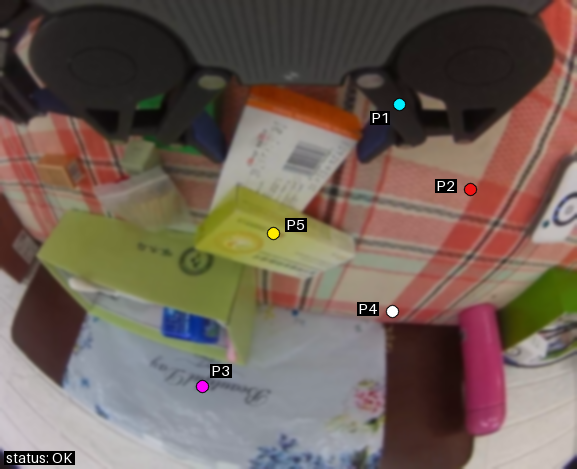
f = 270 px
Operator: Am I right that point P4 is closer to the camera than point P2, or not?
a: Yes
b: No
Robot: b: No
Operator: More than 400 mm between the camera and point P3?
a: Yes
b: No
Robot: b: No
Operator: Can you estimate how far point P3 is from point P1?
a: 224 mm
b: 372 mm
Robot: b: 372 mm
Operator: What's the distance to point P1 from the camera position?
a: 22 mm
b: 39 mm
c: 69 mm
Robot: c: 69 mm
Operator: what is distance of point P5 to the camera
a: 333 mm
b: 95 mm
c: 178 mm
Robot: c: 178 mm
